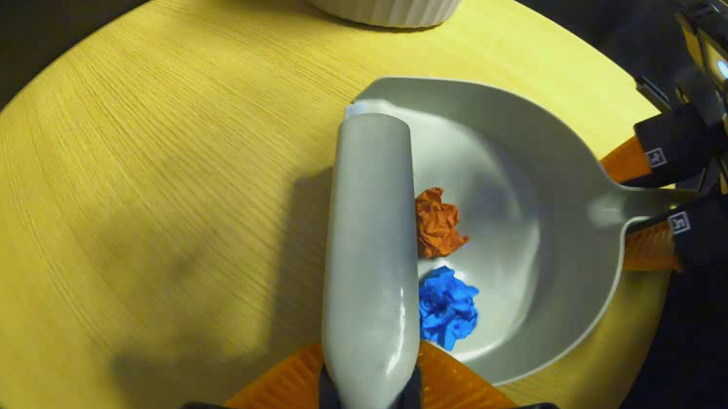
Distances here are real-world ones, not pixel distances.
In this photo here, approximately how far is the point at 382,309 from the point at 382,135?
88 mm

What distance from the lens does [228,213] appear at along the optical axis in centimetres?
18.2

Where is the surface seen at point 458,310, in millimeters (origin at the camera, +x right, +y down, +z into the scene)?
(51, 65, 153)

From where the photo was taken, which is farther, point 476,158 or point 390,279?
point 476,158

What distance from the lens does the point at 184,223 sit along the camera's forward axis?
6.91 inches

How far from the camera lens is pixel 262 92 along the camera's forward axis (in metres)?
0.22

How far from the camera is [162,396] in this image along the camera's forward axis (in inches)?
5.08

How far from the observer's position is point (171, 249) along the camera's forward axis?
6.60 inches

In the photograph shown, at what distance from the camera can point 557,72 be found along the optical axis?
30.4 centimetres

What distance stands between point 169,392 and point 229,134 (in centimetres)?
20.5

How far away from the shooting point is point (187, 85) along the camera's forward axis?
21.8 cm

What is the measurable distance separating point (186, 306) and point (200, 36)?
0.28 m

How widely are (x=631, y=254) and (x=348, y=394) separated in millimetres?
224

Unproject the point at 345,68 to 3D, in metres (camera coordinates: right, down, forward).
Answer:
(-0.016, -0.133, 0.245)

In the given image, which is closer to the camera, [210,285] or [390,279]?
[390,279]

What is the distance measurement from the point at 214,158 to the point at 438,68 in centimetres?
21.4

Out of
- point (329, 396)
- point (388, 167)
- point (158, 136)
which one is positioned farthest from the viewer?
point (158, 136)

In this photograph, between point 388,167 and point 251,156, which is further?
point 251,156

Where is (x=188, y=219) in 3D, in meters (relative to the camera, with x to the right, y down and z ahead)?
(-0.112, 0.011, 0.177)

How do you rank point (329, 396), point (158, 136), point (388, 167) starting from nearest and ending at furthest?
point (329, 396)
point (388, 167)
point (158, 136)

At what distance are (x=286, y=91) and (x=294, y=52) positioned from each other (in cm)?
6.5

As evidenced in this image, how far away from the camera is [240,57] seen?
238 millimetres

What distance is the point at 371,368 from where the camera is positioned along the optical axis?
0.315 feet
